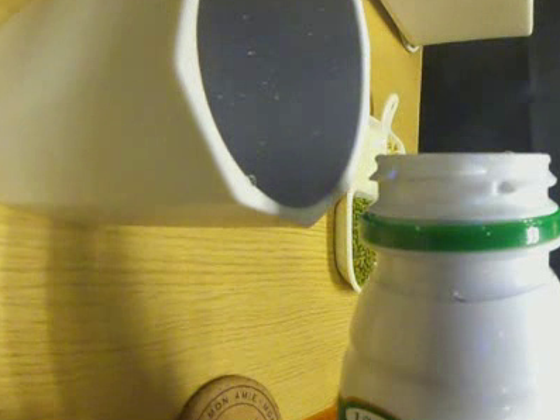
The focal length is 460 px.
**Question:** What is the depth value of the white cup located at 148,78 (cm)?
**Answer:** 5.9 cm

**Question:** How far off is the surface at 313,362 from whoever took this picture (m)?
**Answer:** 0.293 m

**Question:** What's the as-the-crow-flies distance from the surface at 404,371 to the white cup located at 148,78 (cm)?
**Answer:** 6.8 cm

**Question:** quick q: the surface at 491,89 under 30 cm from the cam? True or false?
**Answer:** false

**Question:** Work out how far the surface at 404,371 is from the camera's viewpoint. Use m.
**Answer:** 0.076 m

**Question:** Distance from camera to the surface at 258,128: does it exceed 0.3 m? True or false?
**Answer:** false

